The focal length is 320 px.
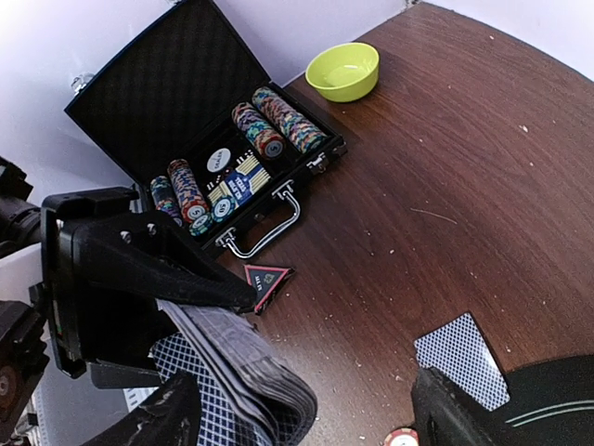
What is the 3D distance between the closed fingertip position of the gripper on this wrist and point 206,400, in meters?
0.037

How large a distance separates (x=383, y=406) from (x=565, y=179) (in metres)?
0.316

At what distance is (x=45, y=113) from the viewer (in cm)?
40.3

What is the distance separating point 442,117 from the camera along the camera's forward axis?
375 mm

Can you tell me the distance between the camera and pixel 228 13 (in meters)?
0.451

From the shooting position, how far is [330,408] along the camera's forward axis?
0.276 m

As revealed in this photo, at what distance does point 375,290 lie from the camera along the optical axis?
315 millimetres

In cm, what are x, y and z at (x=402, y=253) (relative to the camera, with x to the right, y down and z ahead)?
(10.7, 3.4, 32.1)

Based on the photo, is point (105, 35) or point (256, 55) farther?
point (256, 55)

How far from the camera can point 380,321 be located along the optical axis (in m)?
0.299

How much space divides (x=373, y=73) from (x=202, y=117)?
0.943 ft

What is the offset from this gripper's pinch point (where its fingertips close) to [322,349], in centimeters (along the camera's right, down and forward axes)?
(2.0, 7.9, 21.7)

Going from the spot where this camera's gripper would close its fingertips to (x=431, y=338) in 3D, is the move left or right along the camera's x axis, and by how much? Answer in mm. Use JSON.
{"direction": "right", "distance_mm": 122}

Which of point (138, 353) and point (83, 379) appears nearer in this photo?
point (138, 353)

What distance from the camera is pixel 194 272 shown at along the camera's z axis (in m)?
0.144

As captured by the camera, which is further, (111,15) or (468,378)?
(111,15)

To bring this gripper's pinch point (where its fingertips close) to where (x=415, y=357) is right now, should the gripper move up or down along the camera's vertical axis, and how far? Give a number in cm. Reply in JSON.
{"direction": "down", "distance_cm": 7.5}

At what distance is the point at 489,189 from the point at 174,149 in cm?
47.9

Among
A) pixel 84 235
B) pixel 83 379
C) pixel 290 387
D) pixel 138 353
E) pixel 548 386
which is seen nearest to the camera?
pixel 290 387

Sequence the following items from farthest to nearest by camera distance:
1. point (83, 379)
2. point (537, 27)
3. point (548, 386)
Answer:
point (83, 379), point (537, 27), point (548, 386)

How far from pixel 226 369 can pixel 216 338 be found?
0.60 inches

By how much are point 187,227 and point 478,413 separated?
426 mm

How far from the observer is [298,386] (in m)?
0.082

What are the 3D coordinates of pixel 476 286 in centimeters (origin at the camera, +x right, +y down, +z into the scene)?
(17.2, 6.5, 27.3)

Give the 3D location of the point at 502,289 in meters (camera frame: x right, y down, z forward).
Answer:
(0.196, 0.067, 0.260)

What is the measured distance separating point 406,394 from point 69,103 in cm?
60.4

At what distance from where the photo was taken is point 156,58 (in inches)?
16.45
